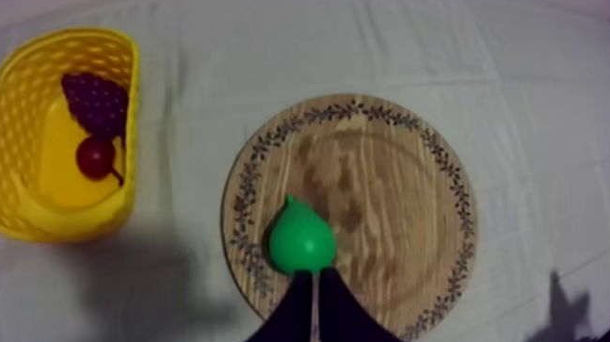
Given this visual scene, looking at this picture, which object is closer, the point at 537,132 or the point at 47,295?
the point at 47,295

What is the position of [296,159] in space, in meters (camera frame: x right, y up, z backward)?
(-0.010, 0.014, -0.453)

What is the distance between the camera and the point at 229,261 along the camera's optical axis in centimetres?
41.2

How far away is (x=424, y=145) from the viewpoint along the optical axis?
0.475m

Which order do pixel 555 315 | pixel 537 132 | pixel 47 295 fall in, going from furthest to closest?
pixel 537 132 → pixel 555 315 → pixel 47 295

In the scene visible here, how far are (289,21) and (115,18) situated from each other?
0.281 meters

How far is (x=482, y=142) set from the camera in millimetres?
506

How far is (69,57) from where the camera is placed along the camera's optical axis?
382 millimetres

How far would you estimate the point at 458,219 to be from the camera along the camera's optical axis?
1.476 feet

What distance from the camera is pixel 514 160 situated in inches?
19.95

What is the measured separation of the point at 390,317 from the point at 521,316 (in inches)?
8.87

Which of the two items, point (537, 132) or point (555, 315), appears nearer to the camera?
point (555, 315)

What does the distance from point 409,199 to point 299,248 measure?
0.547 feet

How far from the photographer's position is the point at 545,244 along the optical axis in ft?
1.562

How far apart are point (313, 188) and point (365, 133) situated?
0.104 m

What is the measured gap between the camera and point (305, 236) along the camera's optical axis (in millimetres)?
373

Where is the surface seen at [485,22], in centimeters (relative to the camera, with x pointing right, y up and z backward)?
(34.2, 28.4, -59.0)
